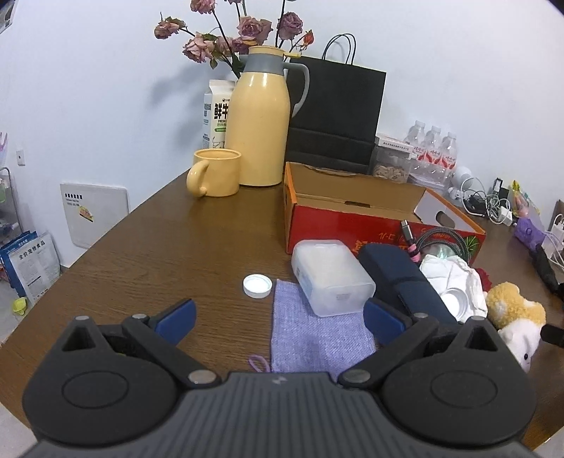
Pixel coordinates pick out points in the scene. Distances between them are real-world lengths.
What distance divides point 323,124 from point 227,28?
43.5 cm

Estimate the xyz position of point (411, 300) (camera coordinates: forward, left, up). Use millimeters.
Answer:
(220, -123, -61)

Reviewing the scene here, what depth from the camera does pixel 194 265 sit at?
0.988ft

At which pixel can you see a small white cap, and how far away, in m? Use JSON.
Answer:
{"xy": [257, 285], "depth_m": 0.272}

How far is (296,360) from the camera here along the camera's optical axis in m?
0.199

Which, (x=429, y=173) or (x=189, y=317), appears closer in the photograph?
(x=189, y=317)

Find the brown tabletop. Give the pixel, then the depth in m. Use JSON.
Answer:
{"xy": [158, 246], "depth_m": 0.326}

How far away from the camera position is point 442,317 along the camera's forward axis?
208 millimetres

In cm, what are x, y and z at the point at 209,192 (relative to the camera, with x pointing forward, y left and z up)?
(48.6, 13.5, 8.3)

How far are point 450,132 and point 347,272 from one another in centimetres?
75.9

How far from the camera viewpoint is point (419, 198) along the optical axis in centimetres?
54.8

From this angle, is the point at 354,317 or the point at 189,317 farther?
the point at 354,317

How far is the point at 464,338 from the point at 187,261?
0.973ft

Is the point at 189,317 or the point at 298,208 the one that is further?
the point at 298,208

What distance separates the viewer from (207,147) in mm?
623

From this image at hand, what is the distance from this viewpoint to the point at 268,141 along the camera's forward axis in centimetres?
52.8

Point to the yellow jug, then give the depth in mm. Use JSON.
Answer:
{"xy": [261, 119], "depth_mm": 501}

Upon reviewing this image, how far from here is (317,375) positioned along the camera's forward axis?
6.0cm

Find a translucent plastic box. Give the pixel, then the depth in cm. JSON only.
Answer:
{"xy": [331, 278], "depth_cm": 24.6}

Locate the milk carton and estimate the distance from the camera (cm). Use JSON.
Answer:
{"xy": [215, 112], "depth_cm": 56.9}

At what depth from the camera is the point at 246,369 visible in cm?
19.2

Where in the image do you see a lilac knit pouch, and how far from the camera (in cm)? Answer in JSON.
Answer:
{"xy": [317, 334], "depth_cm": 22.8}

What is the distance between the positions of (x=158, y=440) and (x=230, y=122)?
0.567 meters
